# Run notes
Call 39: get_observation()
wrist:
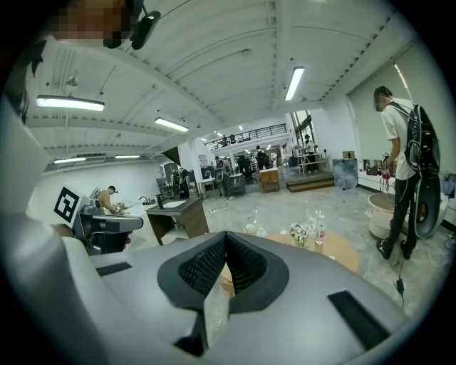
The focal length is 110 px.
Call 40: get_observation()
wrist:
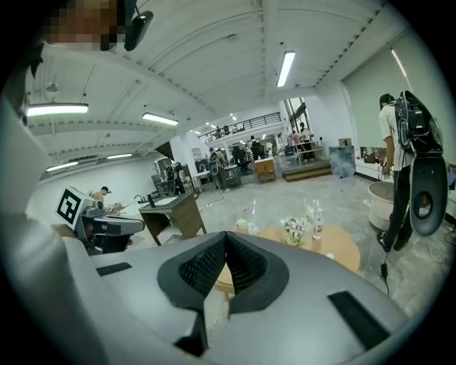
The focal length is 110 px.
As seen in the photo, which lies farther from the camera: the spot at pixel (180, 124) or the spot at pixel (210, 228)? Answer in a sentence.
The spot at pixel (180, 124) is the farther one.
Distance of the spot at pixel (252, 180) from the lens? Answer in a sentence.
I'd say 12.6 feet.
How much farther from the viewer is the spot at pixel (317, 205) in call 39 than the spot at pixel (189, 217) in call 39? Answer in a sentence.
The gap is 1.8 feet.
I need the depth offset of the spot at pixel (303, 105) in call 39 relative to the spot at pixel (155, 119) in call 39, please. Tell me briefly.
Estimated 2.2 feet.
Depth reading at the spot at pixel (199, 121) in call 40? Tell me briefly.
Around 12.3 feet.
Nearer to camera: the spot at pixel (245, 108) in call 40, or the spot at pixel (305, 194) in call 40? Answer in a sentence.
That would be the spot at pixel (305, 194) in call 40.
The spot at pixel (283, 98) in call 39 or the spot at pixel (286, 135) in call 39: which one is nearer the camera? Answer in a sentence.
The closer one is the spot at pixel (283, 98) in call 39.
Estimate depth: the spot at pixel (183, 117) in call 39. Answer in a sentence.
I'd say 9.3 feet.
